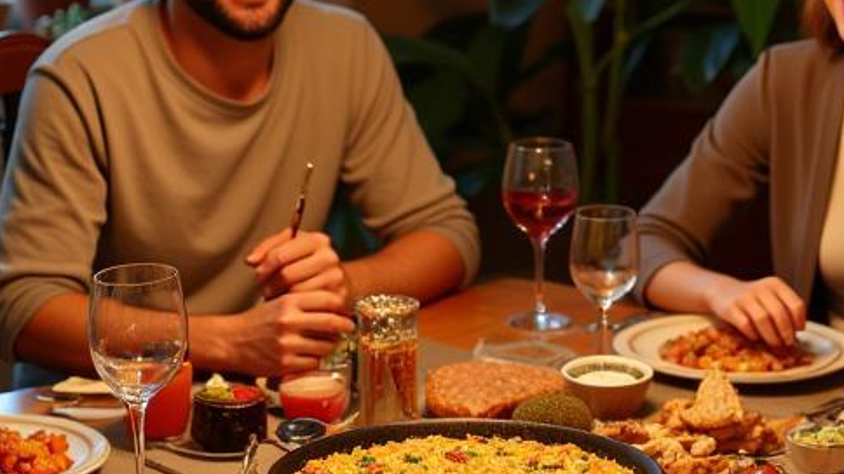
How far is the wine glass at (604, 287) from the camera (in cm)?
242.6
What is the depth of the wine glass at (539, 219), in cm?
254.3
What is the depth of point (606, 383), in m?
2.357
